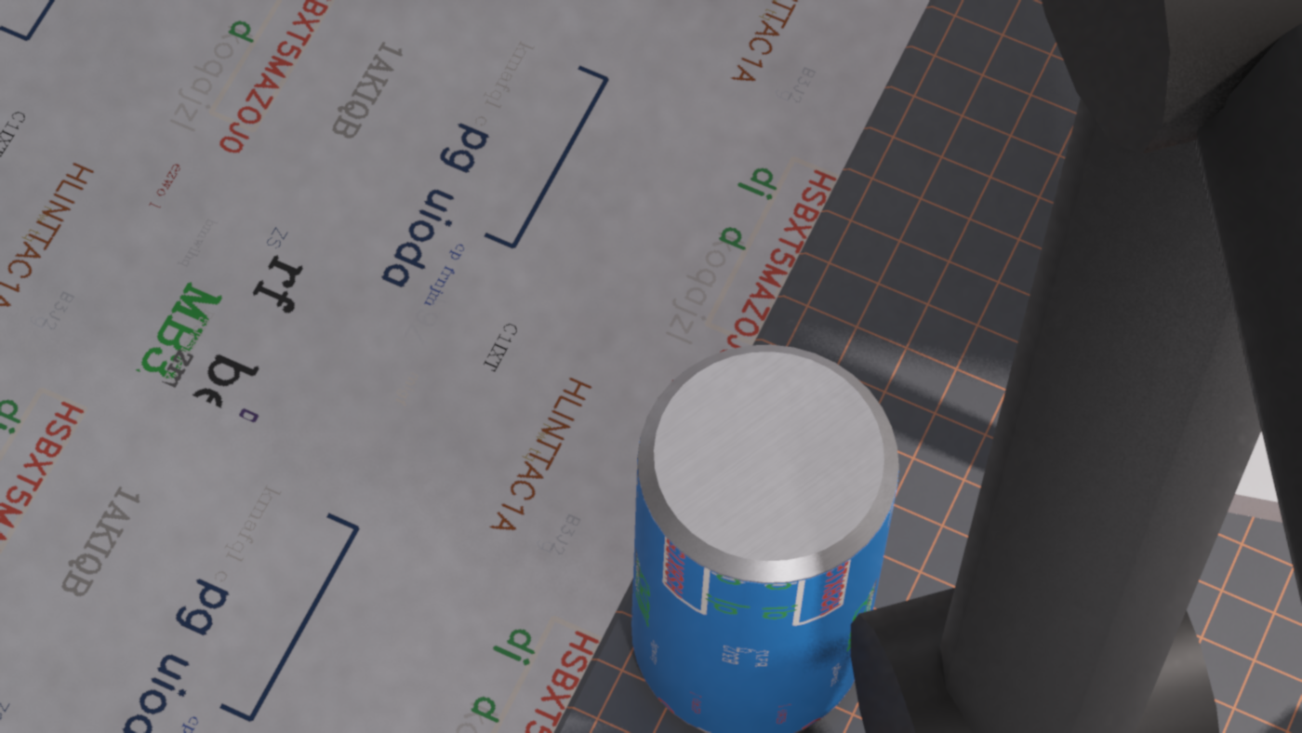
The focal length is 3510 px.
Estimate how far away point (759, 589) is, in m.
0.876
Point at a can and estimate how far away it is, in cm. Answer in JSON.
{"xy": [758, 537], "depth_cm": 87.3}
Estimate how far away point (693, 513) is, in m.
0.876
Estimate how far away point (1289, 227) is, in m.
0.494
